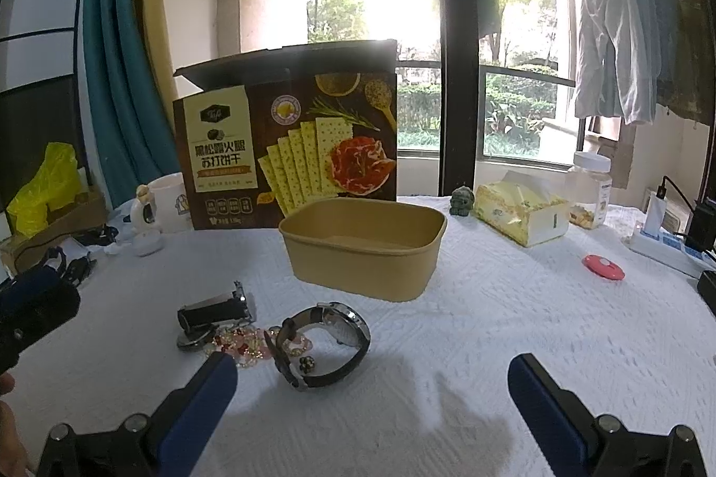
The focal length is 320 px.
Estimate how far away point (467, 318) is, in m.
0.267
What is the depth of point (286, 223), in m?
0.331
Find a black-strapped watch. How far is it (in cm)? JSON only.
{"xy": [346, 326], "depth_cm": 23.5}
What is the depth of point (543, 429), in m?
0.077
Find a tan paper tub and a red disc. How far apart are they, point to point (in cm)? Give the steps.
Tan paper tub: at (338, 227), depth ~ 40.0 cm
Red disc: at (593, 262), depth ~ 31.8 cm
Gap across the image ~ 31.2 cm
Depth gap = 40.0 - 31.8 = 8.2 cm
Distance = sqrt(gap across the image**2 + depth gap**2) = sqrt(31.2**2 + 8.2**2) = 32.3 cm
